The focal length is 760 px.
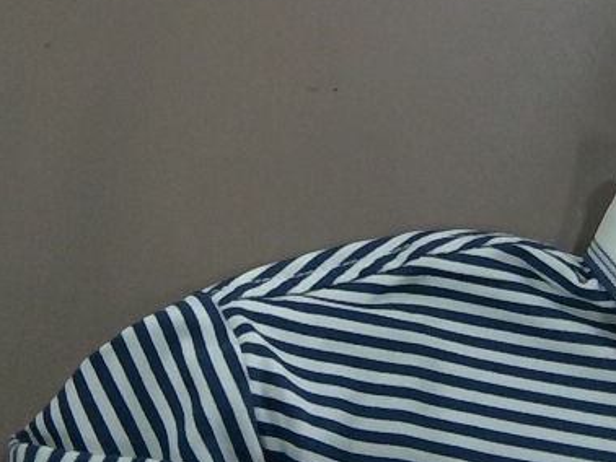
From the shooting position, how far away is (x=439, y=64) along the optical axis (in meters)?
0.26

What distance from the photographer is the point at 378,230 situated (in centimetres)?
23.0

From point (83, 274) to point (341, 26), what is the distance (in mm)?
120

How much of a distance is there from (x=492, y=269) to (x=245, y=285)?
70 mm

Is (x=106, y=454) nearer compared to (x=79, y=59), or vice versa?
(x=106, y=454)

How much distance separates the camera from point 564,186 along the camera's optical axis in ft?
0.78

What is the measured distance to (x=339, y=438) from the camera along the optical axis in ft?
0.65

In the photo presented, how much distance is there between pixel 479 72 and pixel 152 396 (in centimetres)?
14.8

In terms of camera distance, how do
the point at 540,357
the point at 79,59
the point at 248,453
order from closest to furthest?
the point at 248,453 < the point at 540,357 < the point at 79,59

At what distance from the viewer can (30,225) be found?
0.23m

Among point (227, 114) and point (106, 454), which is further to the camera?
point (227, 114)

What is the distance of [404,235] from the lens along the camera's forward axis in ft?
0.73

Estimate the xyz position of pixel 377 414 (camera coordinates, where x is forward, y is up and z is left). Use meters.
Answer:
(0.202, -0.048, -0.018)

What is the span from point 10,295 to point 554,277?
15.4cm

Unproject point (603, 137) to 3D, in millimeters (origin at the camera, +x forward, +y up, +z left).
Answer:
(244, 31, -97)

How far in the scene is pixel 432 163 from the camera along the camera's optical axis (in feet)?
0.79

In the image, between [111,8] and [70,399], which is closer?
[70,399]

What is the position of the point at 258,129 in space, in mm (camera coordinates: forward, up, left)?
(244, 33, 16)

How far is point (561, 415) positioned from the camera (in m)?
0.20

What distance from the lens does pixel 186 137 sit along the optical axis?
0.24m

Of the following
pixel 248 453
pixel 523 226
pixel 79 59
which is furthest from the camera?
pixel 79 59

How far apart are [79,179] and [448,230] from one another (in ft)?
0.38
